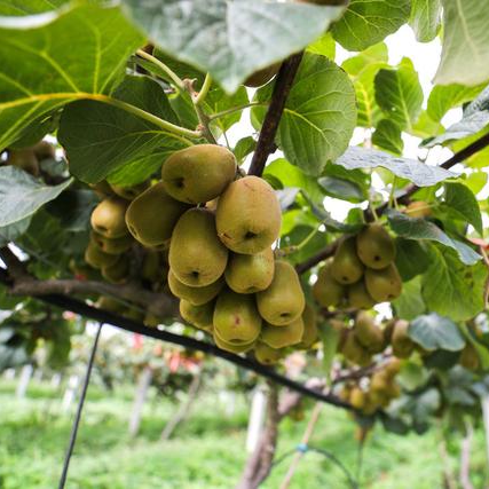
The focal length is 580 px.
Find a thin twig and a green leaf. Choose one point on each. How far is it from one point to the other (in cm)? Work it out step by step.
Thin twig: pixel (274, 113), depth ~ 45.5 cm
Green leaf: pixel (119, 135), depth ~ 47.3 cm
Gap in the image plane ~ 12.8 cm
Depth gap = 47.3 - 45.5 = 1.8 cm
Total distance = sqrt(gap in the image plane**2 + depth gap**2) = sqrt(12.8**2 + 1.8**2) = 12.9 cm
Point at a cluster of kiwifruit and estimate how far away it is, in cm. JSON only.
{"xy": [214, 250], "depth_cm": 46.8}
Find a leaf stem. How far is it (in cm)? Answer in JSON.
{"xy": [147, 116], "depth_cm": 44.7}
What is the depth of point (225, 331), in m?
0.524
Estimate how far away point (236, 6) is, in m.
0.319
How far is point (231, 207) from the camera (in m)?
0.447
